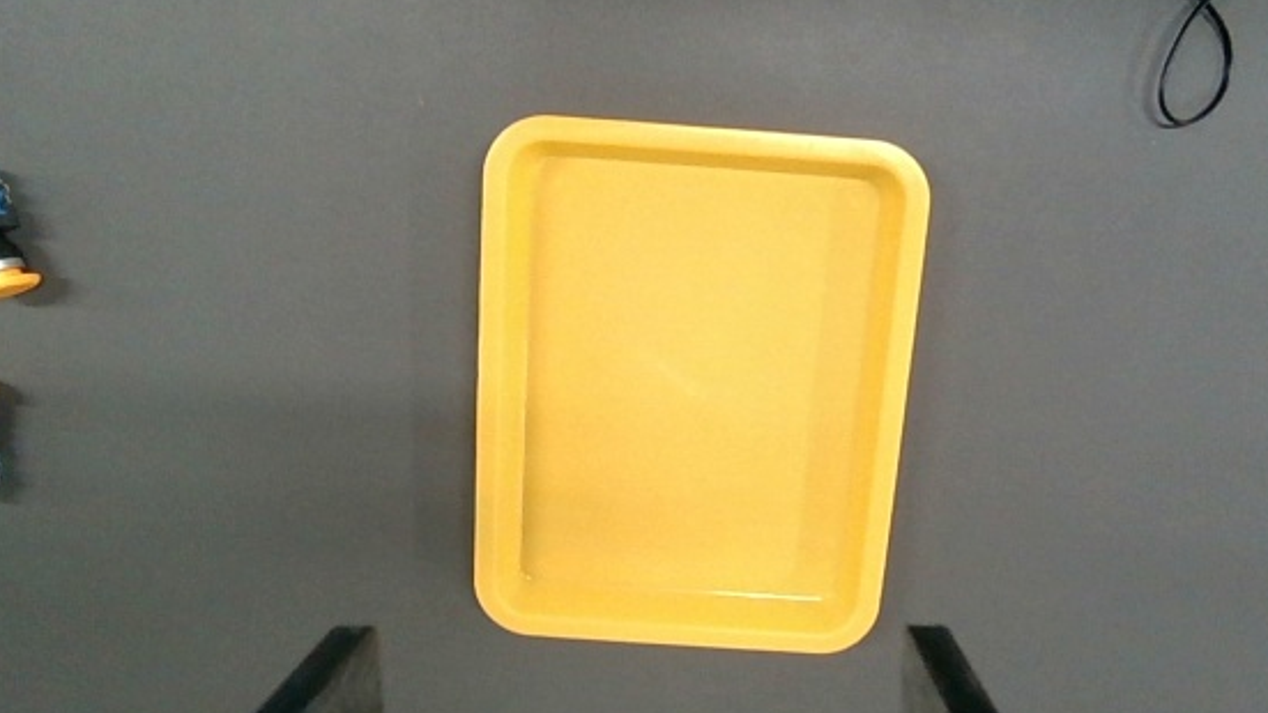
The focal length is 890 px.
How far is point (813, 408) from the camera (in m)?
0.58
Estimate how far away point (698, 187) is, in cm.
55.0
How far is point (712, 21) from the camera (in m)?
0.53
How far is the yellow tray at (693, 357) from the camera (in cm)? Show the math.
True size ~ 32.9 cm
Edges: (674, 642), (711, 130)
Size in the image = sqrt((711 - 674)**2 + (642 - 130)**2) = 513 px
Distance from the camera = focal length * true size / size in the image = 890 * 32.9 / 513 = 57.1 cm
